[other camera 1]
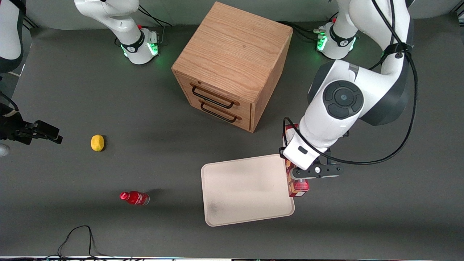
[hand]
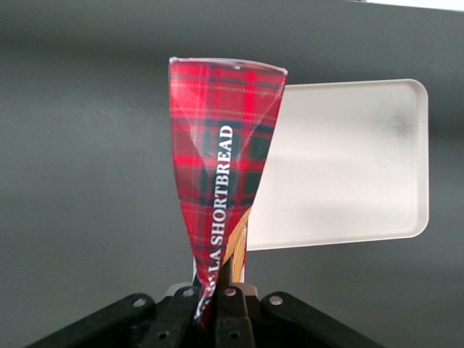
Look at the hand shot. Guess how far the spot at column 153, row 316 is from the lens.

106 mm.

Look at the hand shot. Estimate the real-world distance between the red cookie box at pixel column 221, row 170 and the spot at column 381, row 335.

557 mm.

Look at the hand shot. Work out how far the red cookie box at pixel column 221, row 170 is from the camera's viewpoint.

104 mm.

